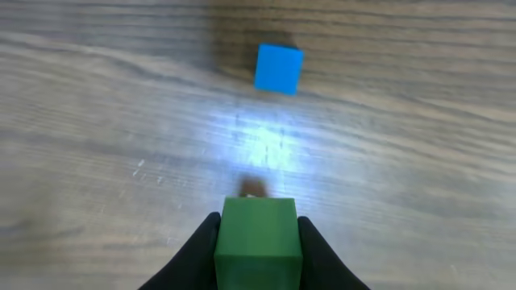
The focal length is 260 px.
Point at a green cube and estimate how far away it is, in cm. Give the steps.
Pixel: (259, 254)
Edges: (217, 244), (300, 244)
Apparent span = 300 - 217 = 83 px
True span ~ 2.4 cm
Distance from the camera = focal length * true span / apparent span = 260 * 2.4 / 83 = 7.5 cm
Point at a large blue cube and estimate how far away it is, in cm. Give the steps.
Pixel: (280, 59)
Edges: (274, 91), (282, 46)
Apparent span = sqrt((282 - 274)**2 + (91 - 46)**2) = 46 px
True span ~ 2.6 cm
Distance from the camera = focal length * true span / apparent span = 260 * 2.6 / 46 = 14.7 cm
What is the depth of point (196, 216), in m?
0.233
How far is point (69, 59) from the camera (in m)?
0.190
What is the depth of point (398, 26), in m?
0.172
